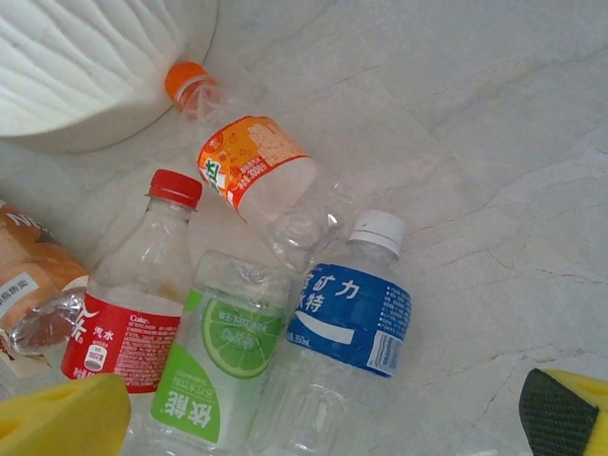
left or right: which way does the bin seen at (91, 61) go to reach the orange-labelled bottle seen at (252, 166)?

right

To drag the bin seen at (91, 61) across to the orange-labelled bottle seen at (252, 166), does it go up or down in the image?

down

